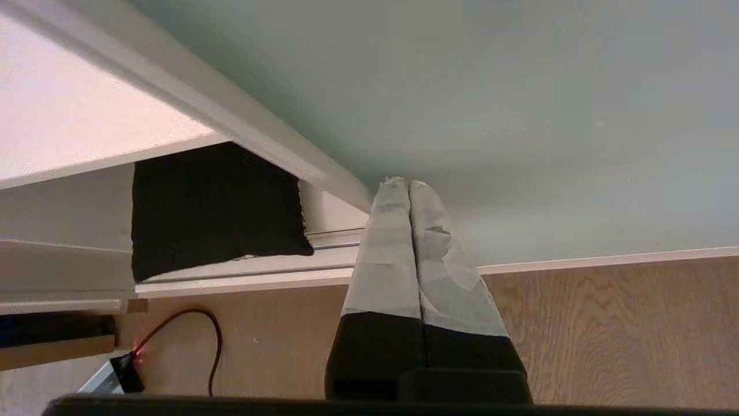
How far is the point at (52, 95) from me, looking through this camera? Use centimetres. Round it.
about 37 centimetres

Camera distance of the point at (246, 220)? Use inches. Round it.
about 29 inches

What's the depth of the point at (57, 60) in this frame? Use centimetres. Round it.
about 38 centimetres

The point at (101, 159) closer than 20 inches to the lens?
yes

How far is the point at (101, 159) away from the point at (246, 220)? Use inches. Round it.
about 16 inches

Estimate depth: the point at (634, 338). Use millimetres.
about 639 millimetres

